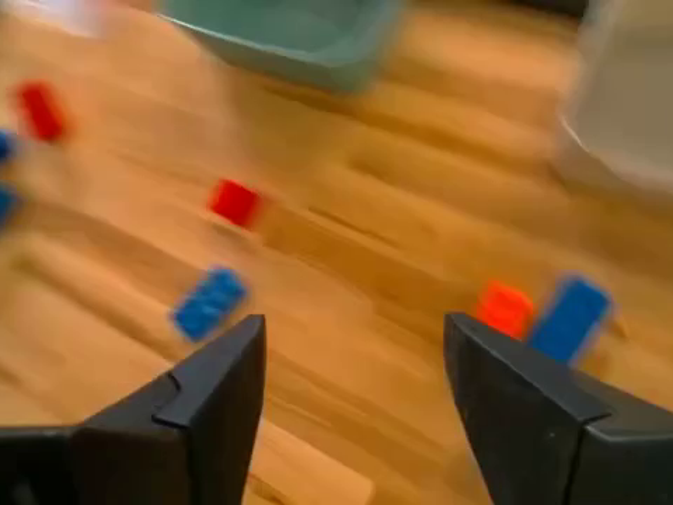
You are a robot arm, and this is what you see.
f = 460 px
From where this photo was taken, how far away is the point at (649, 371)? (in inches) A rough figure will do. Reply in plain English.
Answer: Along the camera's viewing axis, the point at (649, 371) is 13 inches out.
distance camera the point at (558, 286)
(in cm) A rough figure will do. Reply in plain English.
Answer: In camera coordinates, the point at (558, 286) has a depth of 35 centimetres.
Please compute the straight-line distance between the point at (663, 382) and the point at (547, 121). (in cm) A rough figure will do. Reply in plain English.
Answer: The estimated distance from the point at (547, 121) to the point at (663, 382) is 21 centimetres.
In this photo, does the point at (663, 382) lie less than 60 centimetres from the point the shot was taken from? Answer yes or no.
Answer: Yes.
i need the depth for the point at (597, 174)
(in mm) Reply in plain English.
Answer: The depth of the point at (597, 174) is 348 millimetres.
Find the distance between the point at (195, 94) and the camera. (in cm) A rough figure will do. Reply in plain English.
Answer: The range from the camera to the point at (195, 94) is 46 centimetres.
